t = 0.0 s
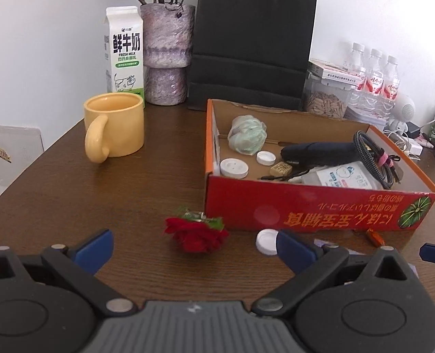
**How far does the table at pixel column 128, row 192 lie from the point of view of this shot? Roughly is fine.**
Roughly 31 centimeters.

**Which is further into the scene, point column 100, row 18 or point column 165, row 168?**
Point column 100, row 18.

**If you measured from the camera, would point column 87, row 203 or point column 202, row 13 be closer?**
Point column 87, row 203.

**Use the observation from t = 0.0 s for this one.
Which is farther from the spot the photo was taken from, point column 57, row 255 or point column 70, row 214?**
Point column 70, row 214.

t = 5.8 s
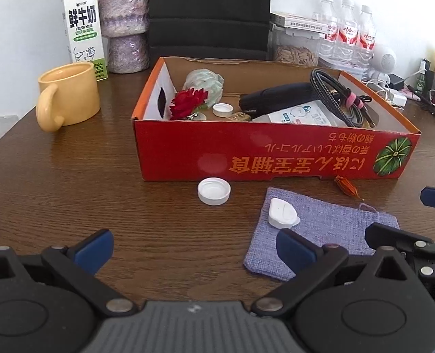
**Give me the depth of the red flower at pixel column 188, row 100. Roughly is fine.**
Roughly 31 centimeters.

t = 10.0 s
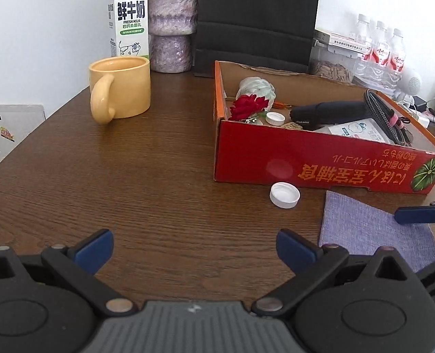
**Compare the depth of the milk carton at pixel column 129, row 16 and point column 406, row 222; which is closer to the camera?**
Point column 406, row 222.

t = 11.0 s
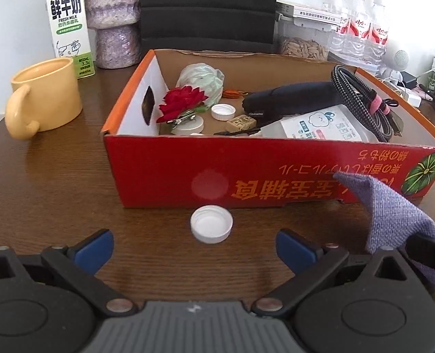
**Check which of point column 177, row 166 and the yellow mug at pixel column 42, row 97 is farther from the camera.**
The yellow mug at pixel column 42, row 97.

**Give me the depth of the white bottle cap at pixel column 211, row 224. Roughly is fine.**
Roughly 18 centimeters.

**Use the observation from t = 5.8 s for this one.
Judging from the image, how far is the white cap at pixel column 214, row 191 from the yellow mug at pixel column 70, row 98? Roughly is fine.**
Roughly 25 centimeters.

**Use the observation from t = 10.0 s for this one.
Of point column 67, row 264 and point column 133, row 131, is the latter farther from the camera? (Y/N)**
Y.

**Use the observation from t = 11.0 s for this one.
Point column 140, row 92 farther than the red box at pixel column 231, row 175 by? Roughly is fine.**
Roughly 5 centimeters.

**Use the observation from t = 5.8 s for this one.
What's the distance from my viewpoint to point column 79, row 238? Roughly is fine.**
Roughly 19 centimeters.

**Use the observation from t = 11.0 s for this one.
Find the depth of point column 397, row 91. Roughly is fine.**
Roughly 45 centimeters.

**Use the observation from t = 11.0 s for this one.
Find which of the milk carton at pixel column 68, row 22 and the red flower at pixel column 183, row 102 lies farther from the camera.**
The milk carton.

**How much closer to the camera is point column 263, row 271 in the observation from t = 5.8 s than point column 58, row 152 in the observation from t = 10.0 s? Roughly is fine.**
10 centimeters.

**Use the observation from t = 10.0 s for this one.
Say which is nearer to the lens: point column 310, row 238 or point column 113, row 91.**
Point column 310, row 238.

